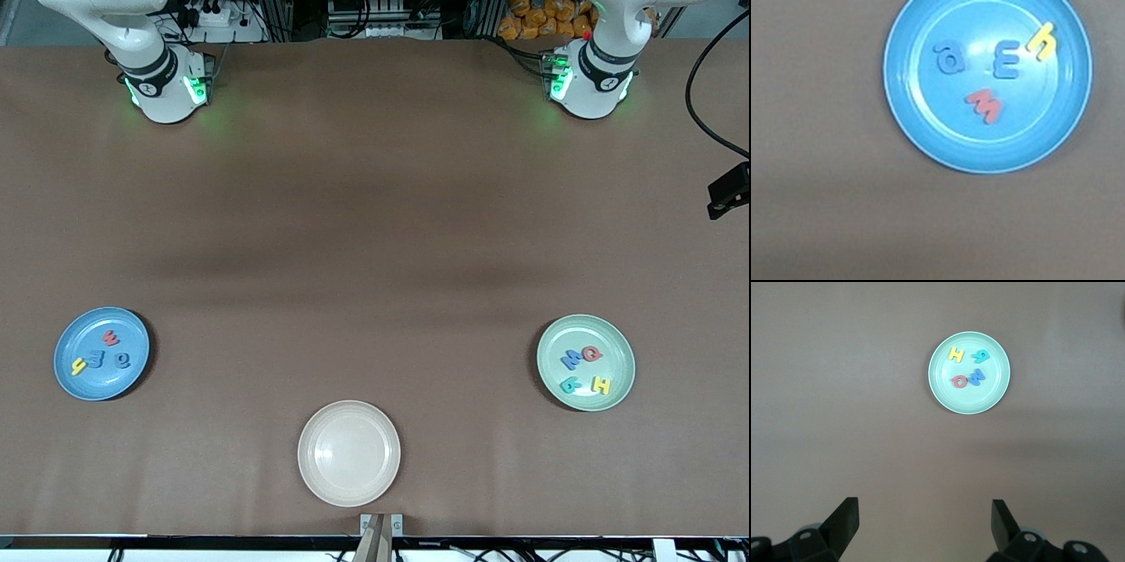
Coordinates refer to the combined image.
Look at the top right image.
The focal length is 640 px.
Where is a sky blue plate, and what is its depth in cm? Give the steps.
Pixel: (939, 129)
Edges: (883, 69), (1092, 69)
Apparent size = 1092 − 883 = 209 px
True size ≈ 19.8 cm
Depth = focal length × true size ÷ apparent size = 640 × 19.8 ÷ 209 = 60.6 cm
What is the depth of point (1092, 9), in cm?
62.0
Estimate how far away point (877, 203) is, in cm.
64.0
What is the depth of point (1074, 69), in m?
0.61
